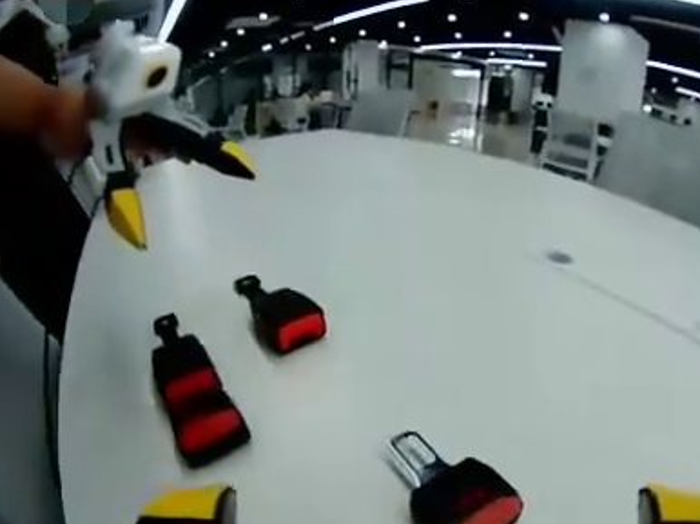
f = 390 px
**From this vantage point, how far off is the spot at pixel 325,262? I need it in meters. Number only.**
0.48

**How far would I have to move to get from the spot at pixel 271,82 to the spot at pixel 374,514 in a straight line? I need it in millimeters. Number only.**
6969

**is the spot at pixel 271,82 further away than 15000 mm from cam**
no

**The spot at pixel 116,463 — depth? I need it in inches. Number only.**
8

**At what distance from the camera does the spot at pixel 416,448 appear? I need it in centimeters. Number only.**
21

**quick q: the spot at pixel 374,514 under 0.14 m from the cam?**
no

